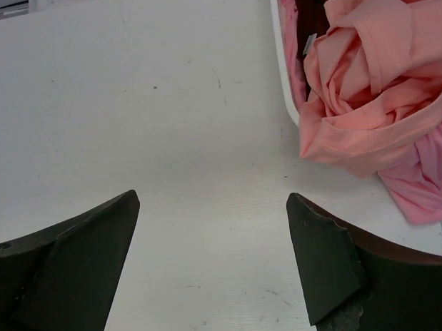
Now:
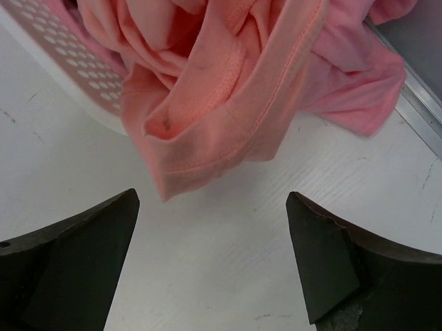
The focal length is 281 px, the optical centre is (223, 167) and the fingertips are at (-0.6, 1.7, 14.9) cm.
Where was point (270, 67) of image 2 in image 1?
[396, 130]
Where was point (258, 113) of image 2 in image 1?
[379, 144]
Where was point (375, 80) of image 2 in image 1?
[439, 195]
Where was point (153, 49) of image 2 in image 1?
[340, 97]
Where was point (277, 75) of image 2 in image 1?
[396, 135]
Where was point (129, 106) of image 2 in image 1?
[306, 113]
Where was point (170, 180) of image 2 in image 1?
[318, 147]
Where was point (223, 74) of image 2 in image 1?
[372, 121]
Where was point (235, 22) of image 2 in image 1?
[387, 109]
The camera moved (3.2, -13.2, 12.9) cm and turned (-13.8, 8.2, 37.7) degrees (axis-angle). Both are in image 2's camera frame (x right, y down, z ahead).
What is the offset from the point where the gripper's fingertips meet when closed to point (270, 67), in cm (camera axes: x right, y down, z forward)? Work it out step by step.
Same point in image 1: (396, 130)
Lens distortion: small
Corrected for the turn = (396, 130) rotated by (13.8, -8.2, -37.7) degrees = (281, -25)
Disparity in y = -25 - 67 = -92 px
Pixels from centre = -25 - 167 = -192 px
Depth = (focal length · move down - pixels from centre · move ahead) / disparity = (281 · (-13.2) - (-192) · 12.9) / (-92) = (-3709.2 - (-2476.8)) / (-92) = -1232.4 / (-92) = 13.4 cm
Right of the camera = (x - centre x) · depth / focal length = (270 - 223) · 13.4 / 281 = 2.2 cm
Down from the camera = (y - centre y) · depth / focal length = (67 - 167) · 13.4 / 281 = -4.8 cm
From the fingertips = (right, down, depth) - fingertips = (2.2, -4.8, 13.4) - (-0.6, 1.7, 14.9) = (2.8, -6.5, -1.5) cm
Would closing now pinch that exact spot? no
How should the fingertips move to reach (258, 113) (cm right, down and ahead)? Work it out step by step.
Same point in image 1: (379, 144)
Lens distortion: small
Corrected for the turn = (379, 144) rotated by (13.8, -8.2, -37.7) degrees = (275, -1)
Disparity in y = -1 - 113 = -114 px
Pixels from centre = -1 - 167 = -168 px
Depth = (focal length · move down - pixels from centre · move ahead) / disparity = (281 · (-13.2) - (-168) · 12.9) / (-114) = (-3709.2 - (-2167.2)) / (-114) = -1542 / (-114) = 13.5 cm
Right of the camera = (x - centre x) · depth / focal length = (258 - 223) · 13.5 / 281 = 1.7 cm
Down from the camera = (y - centre y) · depth / focal length = (113 - 167) · 13.5 / 281 = -2.6 cm
From the fingertips = (right, down, depth) - fingertips = (1.7, -2.6, 13.5) - (-0.6, 1.7, 14.9) = (2.3, -4.3, -1.4) cm
Would closing now pinch that exact spot? no
